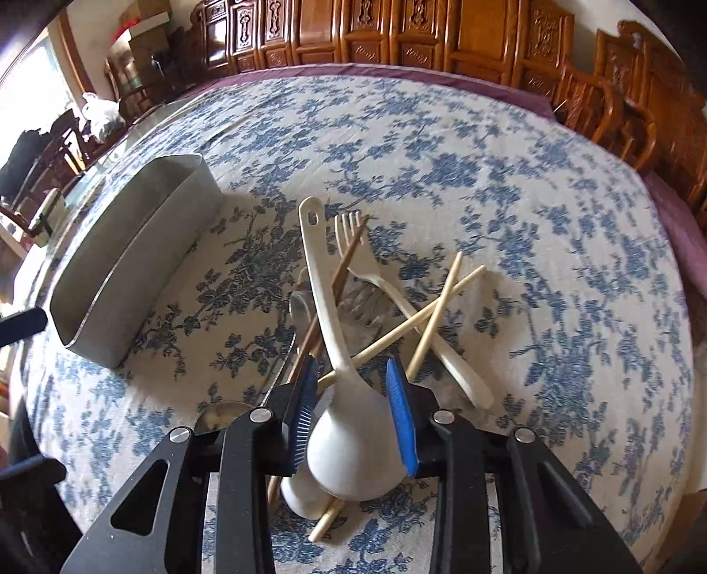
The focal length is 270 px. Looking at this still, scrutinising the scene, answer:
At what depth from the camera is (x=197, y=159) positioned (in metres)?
0.201

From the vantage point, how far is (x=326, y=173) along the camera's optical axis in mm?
240

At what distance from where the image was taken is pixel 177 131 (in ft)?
1.283

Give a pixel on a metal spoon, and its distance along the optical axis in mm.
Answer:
(301, 305), 169 mm

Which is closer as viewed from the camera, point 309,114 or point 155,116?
point 309,114

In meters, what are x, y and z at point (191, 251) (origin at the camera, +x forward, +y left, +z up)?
(0.211, 0.144, 0.041)

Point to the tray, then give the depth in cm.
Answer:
(133,261), 15.6 cm

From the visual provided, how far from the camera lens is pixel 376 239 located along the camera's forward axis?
0.196 m

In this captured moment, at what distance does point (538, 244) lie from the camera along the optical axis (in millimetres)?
182

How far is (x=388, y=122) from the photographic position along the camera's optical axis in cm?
28.8

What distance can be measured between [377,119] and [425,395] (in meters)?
0.332

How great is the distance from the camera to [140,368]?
0.162m

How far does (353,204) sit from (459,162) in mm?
127

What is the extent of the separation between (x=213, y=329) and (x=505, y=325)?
19.7 centimetres

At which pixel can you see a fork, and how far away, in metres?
[367, 261], 0.180 metres

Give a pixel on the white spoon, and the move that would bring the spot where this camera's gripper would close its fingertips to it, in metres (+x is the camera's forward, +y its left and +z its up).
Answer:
(349, 424), offset (-0.020, 0.002, -0.018)

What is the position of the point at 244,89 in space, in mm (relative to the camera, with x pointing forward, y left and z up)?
(452, 246, 478)

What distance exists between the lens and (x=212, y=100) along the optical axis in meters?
0.451

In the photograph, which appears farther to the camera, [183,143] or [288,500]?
[183,143]

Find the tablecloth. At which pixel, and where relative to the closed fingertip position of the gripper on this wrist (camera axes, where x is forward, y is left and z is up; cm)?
[442,146], offset (12.4, -9.8, 20.3)

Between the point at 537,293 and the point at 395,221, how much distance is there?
12.2 cm

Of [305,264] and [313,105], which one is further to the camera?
[313,105]
